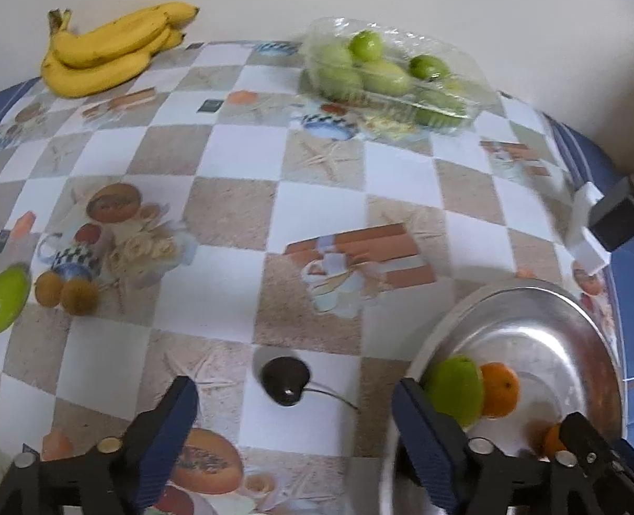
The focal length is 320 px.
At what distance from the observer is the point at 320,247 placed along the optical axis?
0.22 metres

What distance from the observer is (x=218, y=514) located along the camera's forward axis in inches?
5.21

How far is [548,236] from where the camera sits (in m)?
0.26

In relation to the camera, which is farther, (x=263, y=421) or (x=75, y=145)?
(x=75, y=145)

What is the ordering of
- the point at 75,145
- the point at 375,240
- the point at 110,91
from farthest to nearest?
the point at 110,91 → the point at 75,145 → the point at 375,240

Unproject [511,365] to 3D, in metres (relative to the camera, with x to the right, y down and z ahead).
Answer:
(0.143, 0.073, 0.192)

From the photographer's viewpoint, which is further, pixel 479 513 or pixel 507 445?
pixel 507 445

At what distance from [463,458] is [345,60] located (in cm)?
30.7

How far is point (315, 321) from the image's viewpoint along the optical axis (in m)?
0.19

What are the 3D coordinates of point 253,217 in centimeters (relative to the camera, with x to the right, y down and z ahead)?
(-4.4, -2.8, 22.2)

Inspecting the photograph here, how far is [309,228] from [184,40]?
357 millimetres

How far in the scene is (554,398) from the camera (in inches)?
7.25

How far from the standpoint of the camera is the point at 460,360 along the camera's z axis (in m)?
0.15

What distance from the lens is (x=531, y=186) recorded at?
282 millimetres

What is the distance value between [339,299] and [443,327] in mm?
68

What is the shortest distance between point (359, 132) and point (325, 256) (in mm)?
134

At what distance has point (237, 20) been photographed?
33.0 centimetres

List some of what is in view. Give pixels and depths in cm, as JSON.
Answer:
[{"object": "dark plum", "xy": [285, 379], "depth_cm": 16.0}]
